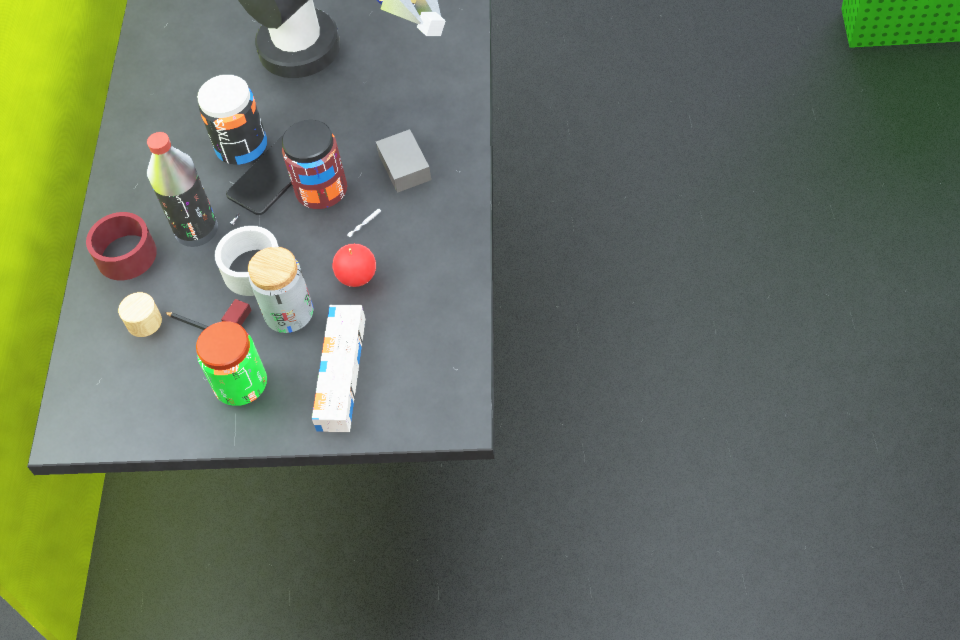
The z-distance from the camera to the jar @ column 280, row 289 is 1.76 m.
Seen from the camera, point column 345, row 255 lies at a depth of 1.84 m.
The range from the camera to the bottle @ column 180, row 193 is 1.84 m.
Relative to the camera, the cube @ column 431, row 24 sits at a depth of 1.83 m.
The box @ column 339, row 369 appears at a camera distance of 1.76 m.
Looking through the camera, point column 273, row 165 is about 2.01 m away.
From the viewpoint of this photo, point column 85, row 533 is 2.46 m away.
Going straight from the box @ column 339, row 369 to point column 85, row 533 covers 0.96 m.
